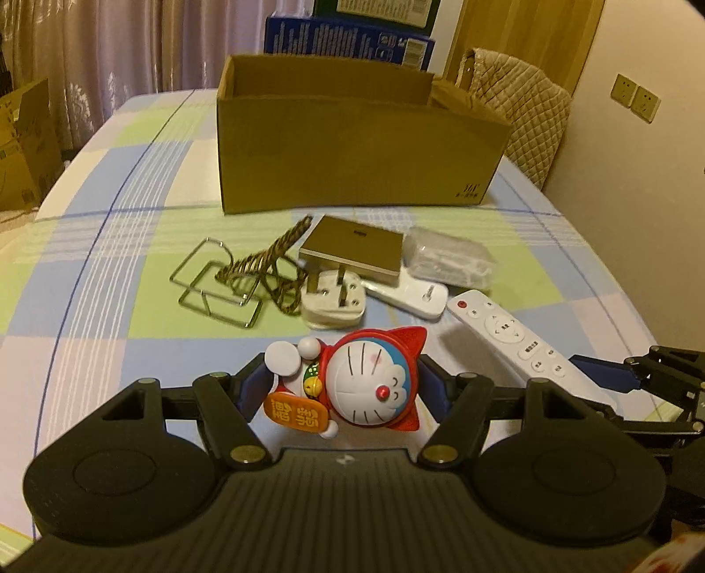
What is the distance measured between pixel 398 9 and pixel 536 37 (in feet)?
1.805

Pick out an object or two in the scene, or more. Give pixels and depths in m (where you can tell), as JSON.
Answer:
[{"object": "flat gold-coloured box", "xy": [353, 246], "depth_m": 0.296}, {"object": "red-and-white cat figurine", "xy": [353, 383], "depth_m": 0.123}, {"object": "open cardboard box", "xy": [353, 145], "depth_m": 0.307}, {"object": "white three-pin plug", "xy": [332, 299], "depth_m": 0.251}, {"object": "bent wire stand", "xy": [216, 286]}, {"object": "clear plastic case", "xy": [450, 260]}]

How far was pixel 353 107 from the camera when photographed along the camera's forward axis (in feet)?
0.899

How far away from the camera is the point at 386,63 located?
430 mm

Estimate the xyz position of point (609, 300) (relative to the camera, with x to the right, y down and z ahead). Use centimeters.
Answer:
(36.1, 2.8, 34.1)

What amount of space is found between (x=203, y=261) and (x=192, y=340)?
0.085 m

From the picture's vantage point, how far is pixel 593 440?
52mm

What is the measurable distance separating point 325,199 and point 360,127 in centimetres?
9.2

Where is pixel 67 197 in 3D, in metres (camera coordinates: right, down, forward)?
(-0.367, -0.110, 0.310)

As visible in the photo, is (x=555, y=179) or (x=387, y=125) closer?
(x=387, y=125)

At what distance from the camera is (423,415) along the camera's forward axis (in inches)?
8.30

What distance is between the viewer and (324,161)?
31.4cm

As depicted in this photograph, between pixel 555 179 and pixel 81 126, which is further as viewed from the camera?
pixel 81 126

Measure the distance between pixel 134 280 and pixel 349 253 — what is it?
19.7cm

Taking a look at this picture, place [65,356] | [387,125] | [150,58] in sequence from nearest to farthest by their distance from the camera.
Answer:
1. [65,356]
2. [387,125]
3. [150,58]

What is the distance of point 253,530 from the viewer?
39mm

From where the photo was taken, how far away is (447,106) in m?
0.442

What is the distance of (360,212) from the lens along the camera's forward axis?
14.45 inches
